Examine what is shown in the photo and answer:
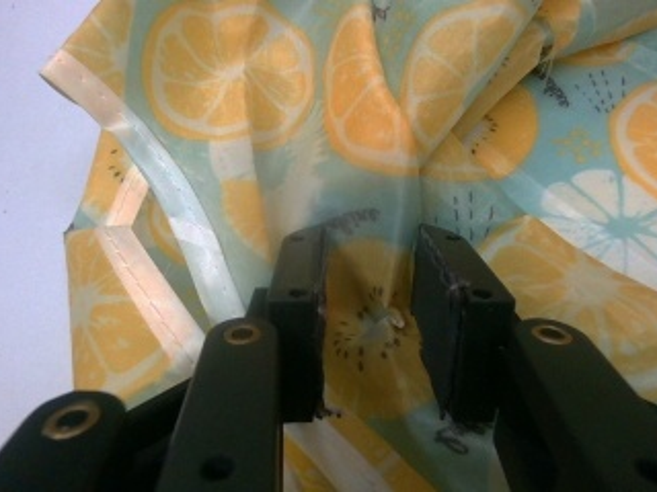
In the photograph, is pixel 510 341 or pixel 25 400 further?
pixel 25 400

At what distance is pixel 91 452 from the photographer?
0.168ft

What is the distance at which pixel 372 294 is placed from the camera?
0.316 feet

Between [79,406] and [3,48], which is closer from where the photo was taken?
[79,406]

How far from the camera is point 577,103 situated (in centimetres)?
13.1

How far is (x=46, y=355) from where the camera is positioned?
0.12 metres

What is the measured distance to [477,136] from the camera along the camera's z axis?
0.410ft

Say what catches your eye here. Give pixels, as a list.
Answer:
- bag (374, 308)

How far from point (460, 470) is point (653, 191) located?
9.0cm

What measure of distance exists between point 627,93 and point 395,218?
3.61 inches

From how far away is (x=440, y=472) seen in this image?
0.08 metres

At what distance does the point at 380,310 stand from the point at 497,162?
56 millimetres

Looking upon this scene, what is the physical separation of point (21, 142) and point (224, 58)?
9.6cm

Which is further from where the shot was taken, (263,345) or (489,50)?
(489,50)

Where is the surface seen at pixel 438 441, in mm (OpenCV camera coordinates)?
(20, 36, 82)

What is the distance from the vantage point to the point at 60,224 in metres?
0.14

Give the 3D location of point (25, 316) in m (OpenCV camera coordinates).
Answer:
(-0.088, 0.021, 0.128)

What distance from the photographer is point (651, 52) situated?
136 millimetres
